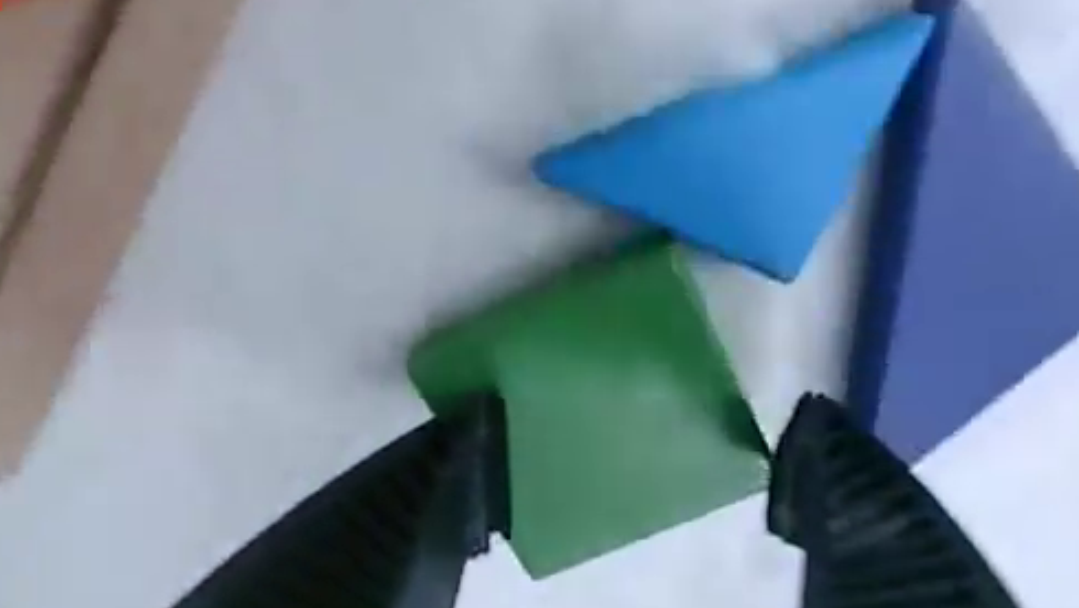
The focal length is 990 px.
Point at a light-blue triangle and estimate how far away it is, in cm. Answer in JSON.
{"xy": [740, 161], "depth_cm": 10.8}
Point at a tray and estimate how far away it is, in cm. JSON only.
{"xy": [137, 186], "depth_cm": 10.3}
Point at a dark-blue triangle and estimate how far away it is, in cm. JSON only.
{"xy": [994, 236], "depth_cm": 11.9}
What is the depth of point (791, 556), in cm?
13.8
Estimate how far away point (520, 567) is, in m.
0.134
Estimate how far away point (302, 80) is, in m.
0.110
